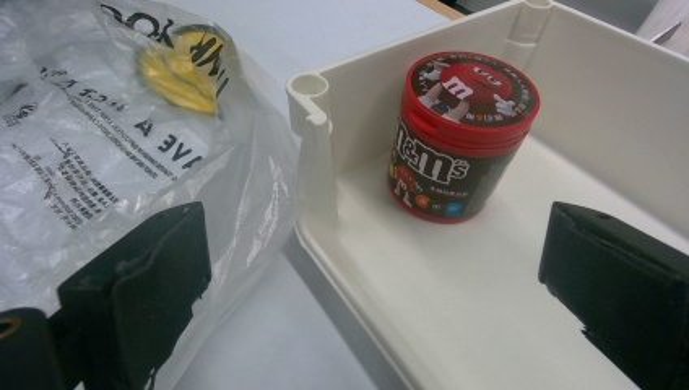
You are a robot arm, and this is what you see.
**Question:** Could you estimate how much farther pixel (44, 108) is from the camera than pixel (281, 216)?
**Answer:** 80 mm

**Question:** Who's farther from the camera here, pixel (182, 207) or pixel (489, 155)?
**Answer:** Pixel (489, 155)

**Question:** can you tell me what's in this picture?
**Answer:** a red and brown m&m's container stands in a white plastic bin, with a clear printed plastic bag to the left and dark gripper fingers at the lower edges.

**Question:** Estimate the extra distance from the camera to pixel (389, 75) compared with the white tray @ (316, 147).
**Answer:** 44 mm

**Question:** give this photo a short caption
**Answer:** m&m's container in a white bin

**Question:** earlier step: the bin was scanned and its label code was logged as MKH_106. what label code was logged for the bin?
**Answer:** the bin's label code was logged as MKH_106.

